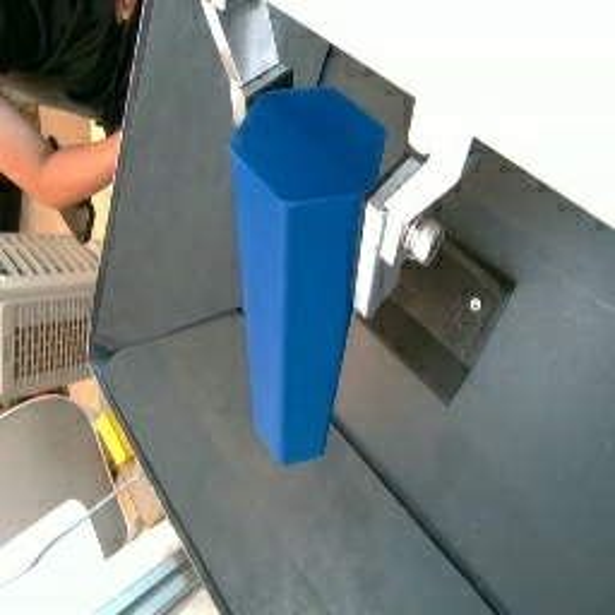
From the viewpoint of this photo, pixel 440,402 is 41 cm away.
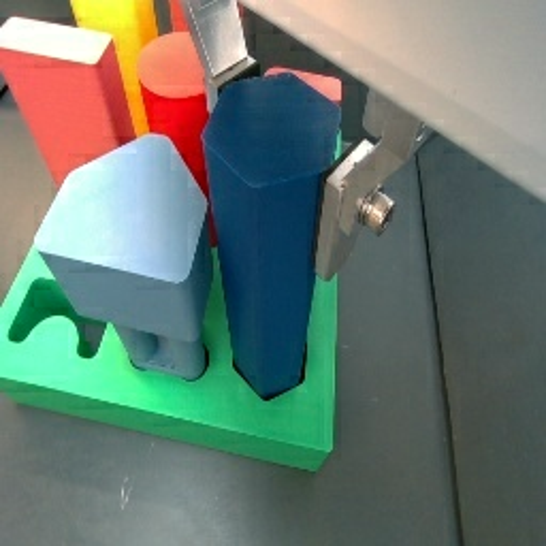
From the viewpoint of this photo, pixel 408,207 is 35 cm away.
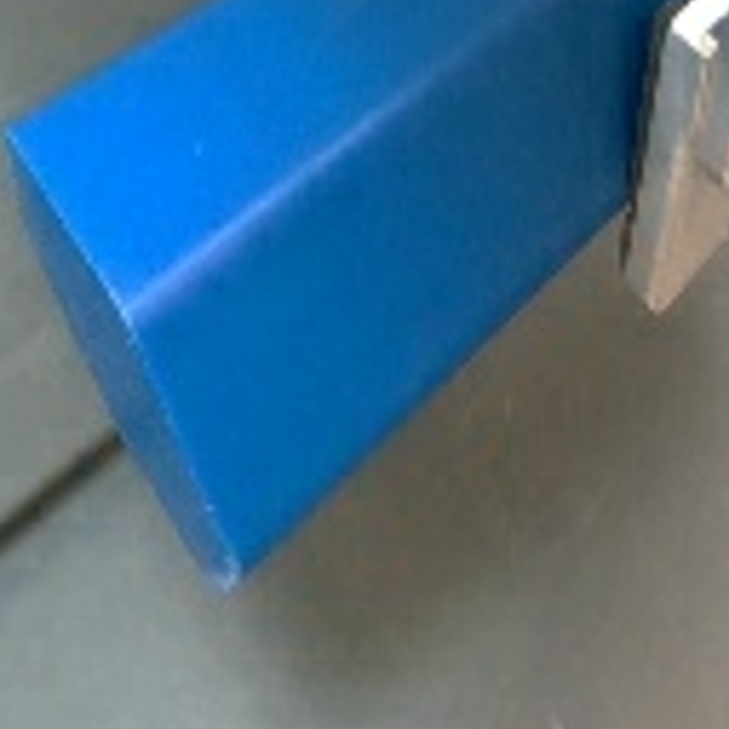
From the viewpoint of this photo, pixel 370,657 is 17 cm away.
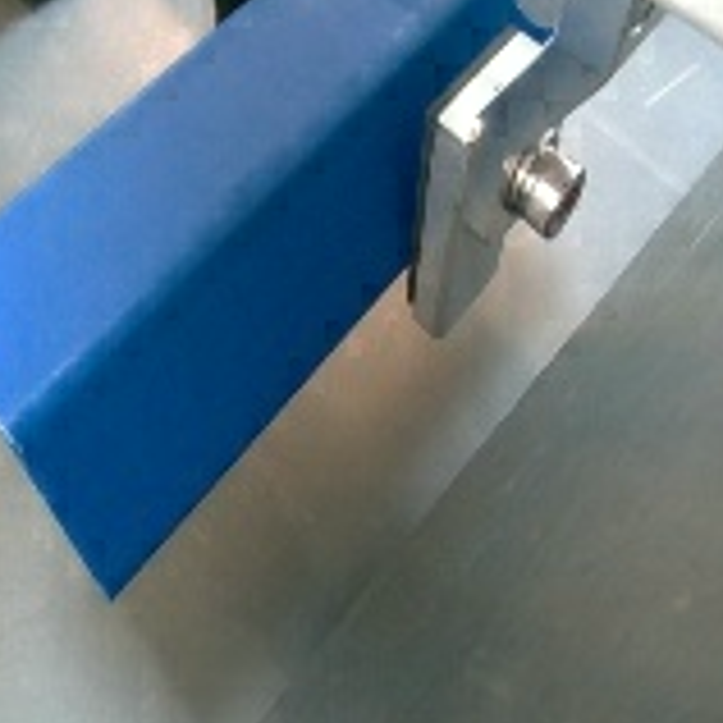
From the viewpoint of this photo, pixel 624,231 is 22 cm away.
